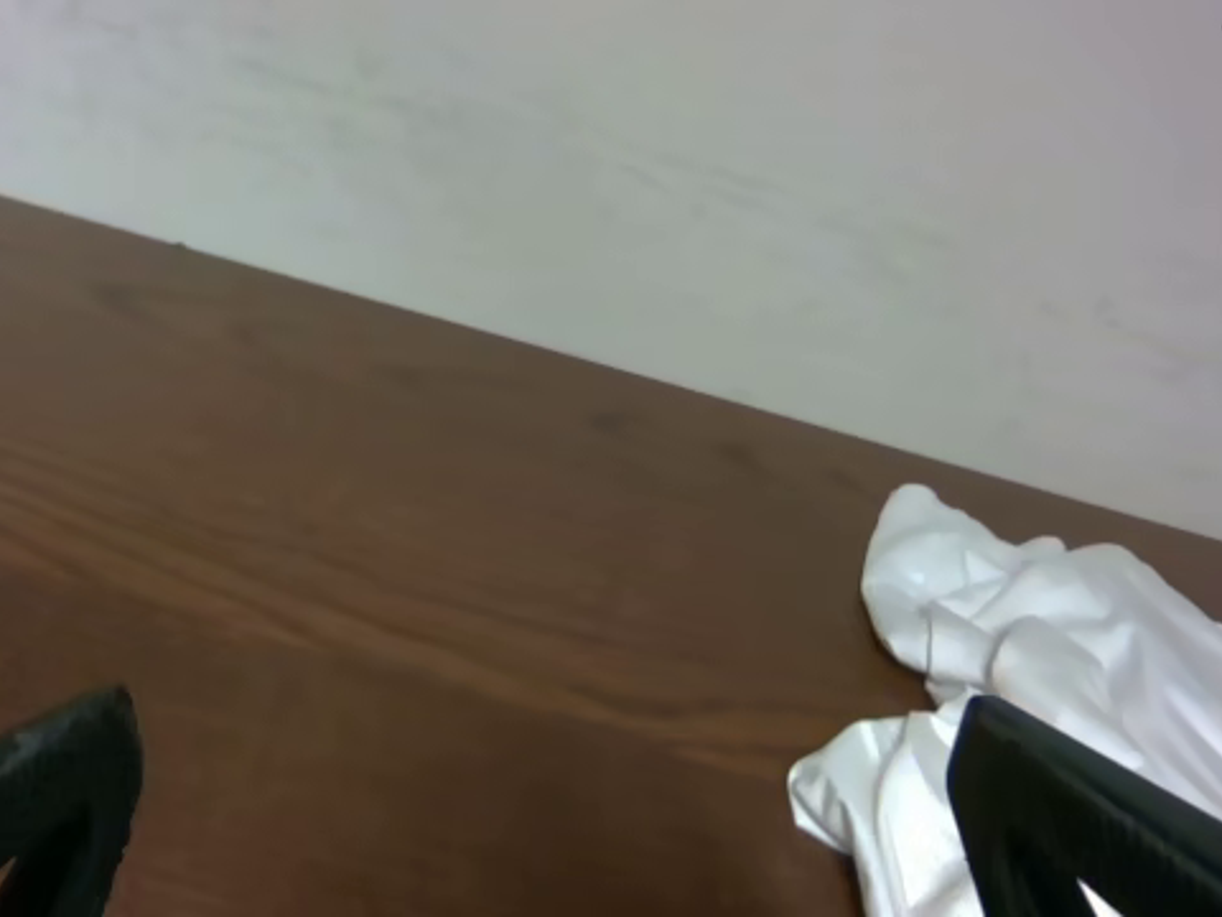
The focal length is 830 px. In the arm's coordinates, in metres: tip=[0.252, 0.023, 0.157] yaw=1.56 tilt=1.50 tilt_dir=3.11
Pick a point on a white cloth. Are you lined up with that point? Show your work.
White cloth: at (1047, 625)
Going straight down, the gripper lands: below the image
Gap right in the image ≈ 0.272 m
Gap up in the image ≈ 0.242 m
Image right, in the arm's axes = (cos(yaw), sin(yaw)) = (cos(1.56), sin(1.56)) = (0.011, 1.000)
Image up, in the arm's axes = (-sin(yaw), cos(yaw)) = (-1.000, 0.011)
Move = gap right * image right + gap up * image up = 0.272 * (0.011, 1.000) + 0.242 * (-1.000, 0.011) = (-0.239, 0.275) m
New position = tip + move = (0.252, 0.023) + (-0.239, 0.275) = (0.013, 0.298) m
Length of the move = sqrt((-0.239)^2 + 0.275^2) = 0.364 m
Lined up (within 0.02 m)? 0.364 >= 0.02, so no
